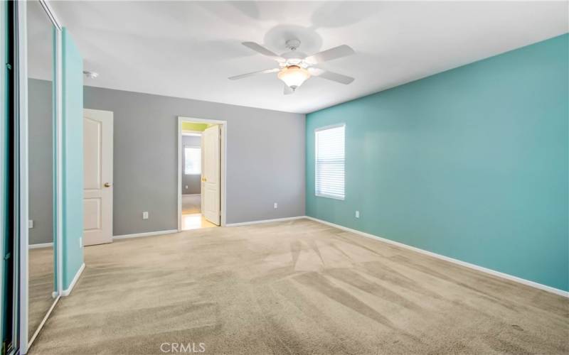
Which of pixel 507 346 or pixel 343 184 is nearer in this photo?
pixel 507 346

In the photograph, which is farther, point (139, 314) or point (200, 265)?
point (200, 265)

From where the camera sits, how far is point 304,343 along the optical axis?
1827 mm

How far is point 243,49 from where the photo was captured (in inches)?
113

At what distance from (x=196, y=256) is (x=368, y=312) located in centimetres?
239

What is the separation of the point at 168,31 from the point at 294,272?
287 centimetres

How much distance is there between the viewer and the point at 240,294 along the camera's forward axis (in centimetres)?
254

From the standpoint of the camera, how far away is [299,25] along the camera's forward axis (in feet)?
7.79

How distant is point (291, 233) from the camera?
491 cm

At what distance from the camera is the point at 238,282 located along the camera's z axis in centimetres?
280

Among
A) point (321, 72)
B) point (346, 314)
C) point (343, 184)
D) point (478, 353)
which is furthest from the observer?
point (343, 184)

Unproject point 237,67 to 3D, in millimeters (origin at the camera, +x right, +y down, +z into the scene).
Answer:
(-600, -1425, 3354)

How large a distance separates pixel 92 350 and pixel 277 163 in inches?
182

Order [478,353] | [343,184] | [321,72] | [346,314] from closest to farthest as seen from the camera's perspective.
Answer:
[478,353] < [346,314] < [321,72] < [343,184]

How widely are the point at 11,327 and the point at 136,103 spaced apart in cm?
383

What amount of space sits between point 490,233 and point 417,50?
2.31 meters

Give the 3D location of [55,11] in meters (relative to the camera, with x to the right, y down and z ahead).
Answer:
(-1.94, -1.40, 2.20)

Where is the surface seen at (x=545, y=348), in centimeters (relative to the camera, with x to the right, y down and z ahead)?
(181, 119, 180)

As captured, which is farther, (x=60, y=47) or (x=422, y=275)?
(x=422, y=275)

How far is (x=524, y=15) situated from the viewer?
2.23 metres

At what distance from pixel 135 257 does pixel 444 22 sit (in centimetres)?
444

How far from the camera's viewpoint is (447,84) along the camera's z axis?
349cm

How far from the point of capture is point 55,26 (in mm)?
2287
